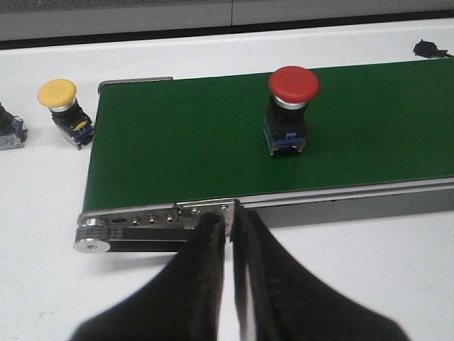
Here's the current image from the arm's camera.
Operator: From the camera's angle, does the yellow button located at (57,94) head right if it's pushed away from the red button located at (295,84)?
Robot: no
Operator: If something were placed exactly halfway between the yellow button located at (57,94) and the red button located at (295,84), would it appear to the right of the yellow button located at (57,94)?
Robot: yes
